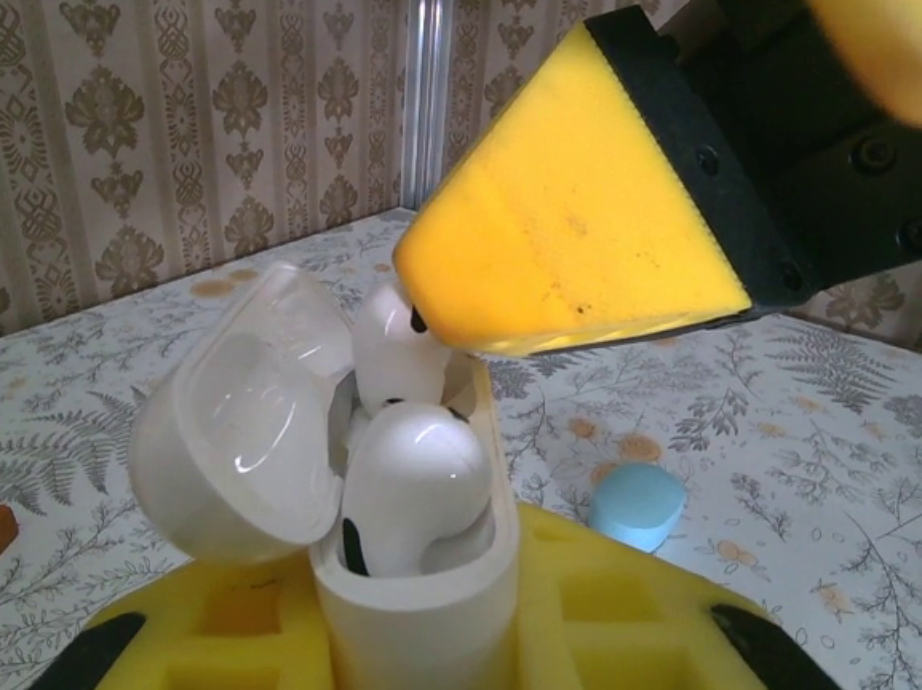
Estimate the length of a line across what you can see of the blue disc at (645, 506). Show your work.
Actual size ≈ 4.4 cm
Opposite edges: (597, 485), (677, 520)
Size in the image = sqrt((677 - 597)^2 + (520 - 485)^2) = 87 px
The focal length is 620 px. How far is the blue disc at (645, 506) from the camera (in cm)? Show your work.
Depth = focal length * actual size / size in the image = 620 * 4.4 / 87 = 31.4 cm
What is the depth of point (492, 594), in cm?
5.5
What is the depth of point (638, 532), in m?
0.320
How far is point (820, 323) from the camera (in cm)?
64.3
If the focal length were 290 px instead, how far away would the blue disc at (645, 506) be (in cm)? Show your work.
Depth = focal length * actual size / size in the image = 290 * 4.4 / 87 = 14.7 cm
